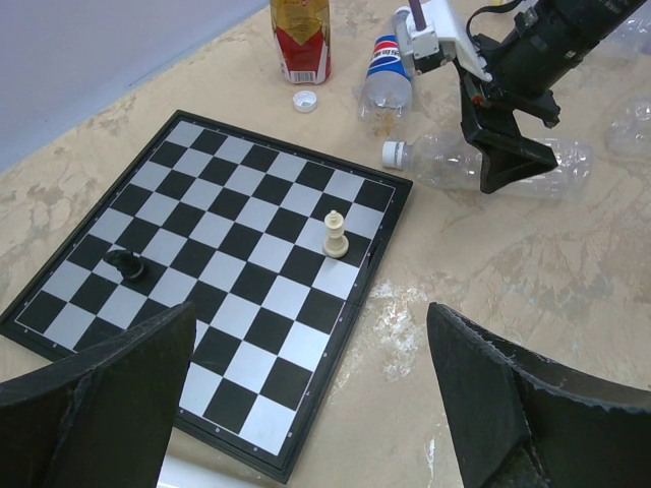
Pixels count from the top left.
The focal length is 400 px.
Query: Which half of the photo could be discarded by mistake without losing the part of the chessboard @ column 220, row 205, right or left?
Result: right
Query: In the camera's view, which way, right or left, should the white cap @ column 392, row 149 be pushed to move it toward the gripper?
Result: left
